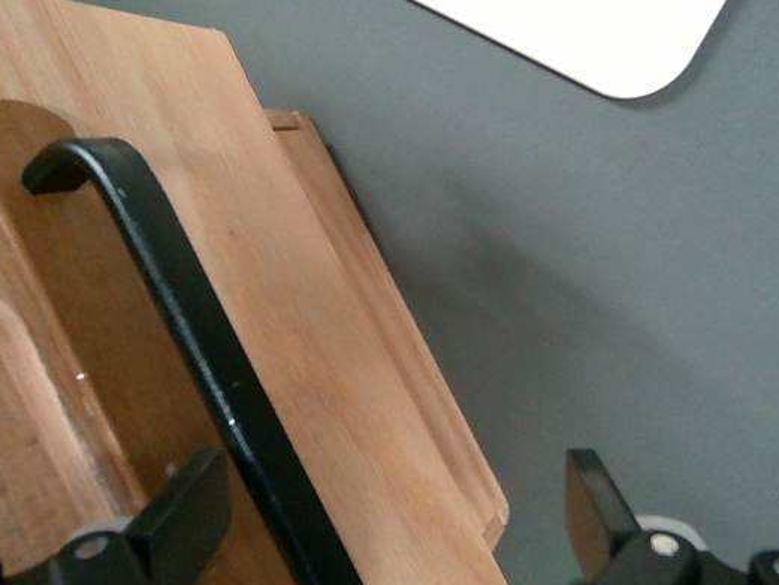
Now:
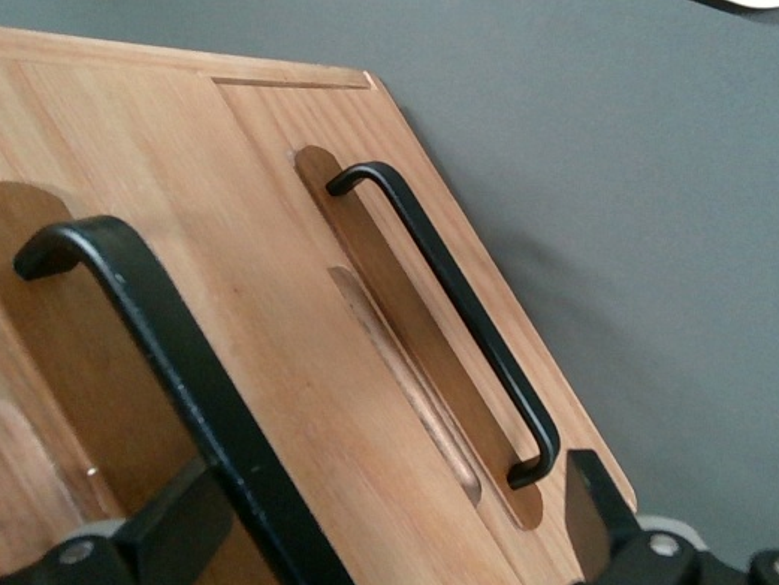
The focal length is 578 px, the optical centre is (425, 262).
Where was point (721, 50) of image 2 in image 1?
[590, 126]
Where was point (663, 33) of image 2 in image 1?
[543, 106]
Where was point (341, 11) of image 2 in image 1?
[280, 54]
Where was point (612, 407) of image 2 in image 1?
[493, 430]
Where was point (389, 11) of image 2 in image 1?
[320, 59]
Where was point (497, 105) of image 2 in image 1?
[406, 153]
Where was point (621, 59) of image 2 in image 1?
[509, 124]
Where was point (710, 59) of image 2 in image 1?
[581, 133]
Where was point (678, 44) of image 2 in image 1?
[555, 117]
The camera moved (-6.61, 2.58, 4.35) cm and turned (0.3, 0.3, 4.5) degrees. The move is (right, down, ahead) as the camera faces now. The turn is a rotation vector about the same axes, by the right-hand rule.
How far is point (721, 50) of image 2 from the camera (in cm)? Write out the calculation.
Same point in image 1: (590, 126)
Lens distortion: small
Corrected for the turn = (590, 126) rotated by (-0.3, -0.3, -4.5) degrees = (576, 117)
Disparity in x = 576 - 721 = -145 px
Pixels from centre = 576 - 425 = 151 px
Depth = (focal length · move right - pixels from centre · move ahead) / disparity = (578 · (-6.61) - 151 · 4.35) / (-145) = (-3820.58 - 656.85) / (-145) = -4477.43 / (-145) = 30.9 cm
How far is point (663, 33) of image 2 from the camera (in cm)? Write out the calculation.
Same point in image 1: (543, 106)
Lens distortion: small
Corrected for the turn = (543, 106) rotated by (-0.3, -0.3, -4.5) degrees = (527, 101)
Disparity in x = 527 - 663 = -136 px
Pixels from centre = 527 - 425 = 102 px
Depth = (focal length · move right - pixels from centre · move ahead) / disparity = (578 · (-6.61) - 102 · 4.35) / (-136) = (-3820.58 - 443.7) / (-136) = -4264.28 / (-136) = 31.4 cm
